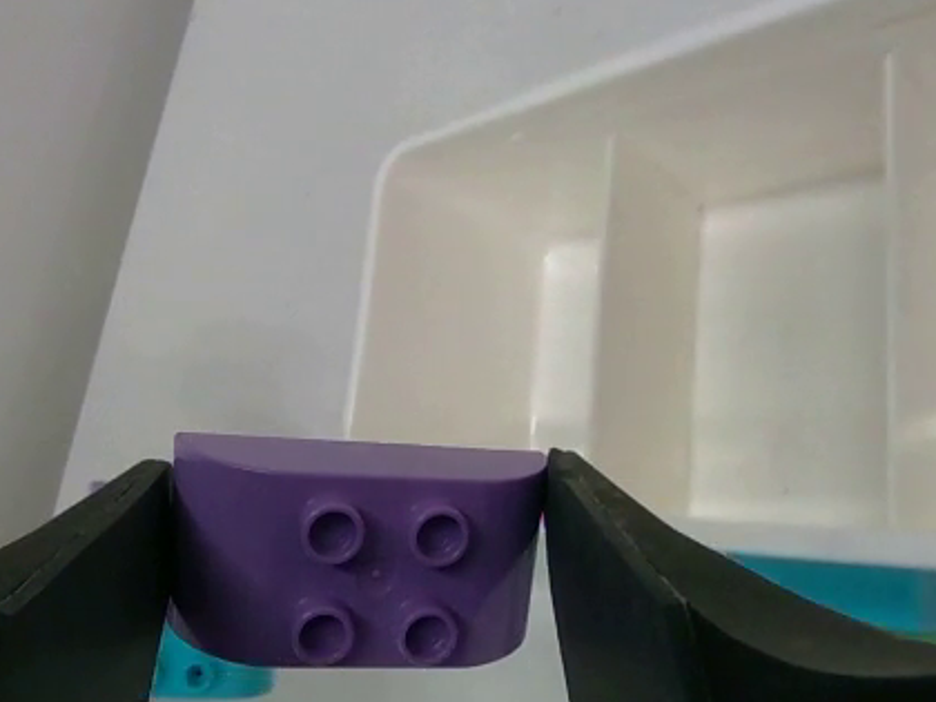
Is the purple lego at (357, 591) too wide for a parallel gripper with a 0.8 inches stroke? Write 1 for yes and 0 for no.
1
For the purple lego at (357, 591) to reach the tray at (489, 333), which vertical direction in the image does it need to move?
up
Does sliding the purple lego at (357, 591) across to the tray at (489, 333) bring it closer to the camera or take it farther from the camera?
farther
